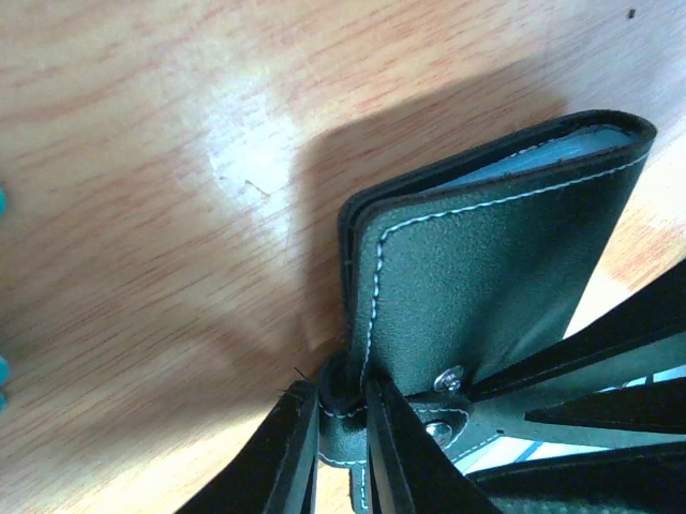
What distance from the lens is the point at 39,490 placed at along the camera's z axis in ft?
0.236

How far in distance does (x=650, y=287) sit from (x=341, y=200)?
7.2 cm

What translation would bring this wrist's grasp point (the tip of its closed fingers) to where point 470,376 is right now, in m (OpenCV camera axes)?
(0.032, -0.003, 0.009)

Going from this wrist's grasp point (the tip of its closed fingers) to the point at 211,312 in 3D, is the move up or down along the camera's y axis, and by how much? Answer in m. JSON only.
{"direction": "up", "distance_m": 0.024}

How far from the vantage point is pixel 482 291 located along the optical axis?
87 mm

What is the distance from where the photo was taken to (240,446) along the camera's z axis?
0.323 ft

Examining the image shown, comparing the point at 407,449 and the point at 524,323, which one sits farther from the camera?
the point at 524,323

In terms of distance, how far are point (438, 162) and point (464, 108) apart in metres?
0.011

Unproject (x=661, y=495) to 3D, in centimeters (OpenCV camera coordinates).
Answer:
(5.2, 3.9, 6.8)

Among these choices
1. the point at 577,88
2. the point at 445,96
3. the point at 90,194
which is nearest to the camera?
the point at 90,194

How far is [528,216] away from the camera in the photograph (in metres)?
0.080

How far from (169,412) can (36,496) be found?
24mm

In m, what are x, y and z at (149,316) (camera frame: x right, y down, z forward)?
(-0.030, 0.010, 0.065)

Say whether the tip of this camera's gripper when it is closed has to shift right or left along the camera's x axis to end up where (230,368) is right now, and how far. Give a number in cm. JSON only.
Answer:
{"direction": "left", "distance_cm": 2.2}

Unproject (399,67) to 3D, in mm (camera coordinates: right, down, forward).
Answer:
(9, -29, 66)

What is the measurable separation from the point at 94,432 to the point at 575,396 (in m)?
0.103

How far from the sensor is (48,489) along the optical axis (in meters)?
0.073

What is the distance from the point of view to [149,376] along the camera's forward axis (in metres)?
0.072

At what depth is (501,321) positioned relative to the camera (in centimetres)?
9.6

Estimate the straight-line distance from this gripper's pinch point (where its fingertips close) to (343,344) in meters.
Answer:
0.013

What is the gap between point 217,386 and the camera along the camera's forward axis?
83 mm

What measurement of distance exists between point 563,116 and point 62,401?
0.116 metres

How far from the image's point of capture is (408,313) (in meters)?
0.080

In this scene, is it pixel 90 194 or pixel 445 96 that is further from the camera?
pixel 445 96

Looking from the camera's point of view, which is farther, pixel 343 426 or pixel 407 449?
pixel 343 426

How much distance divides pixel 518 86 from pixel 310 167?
48 millimetres

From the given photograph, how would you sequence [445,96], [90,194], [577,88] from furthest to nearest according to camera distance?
1. [577,88]
2. [445,96]
3. [90,194]
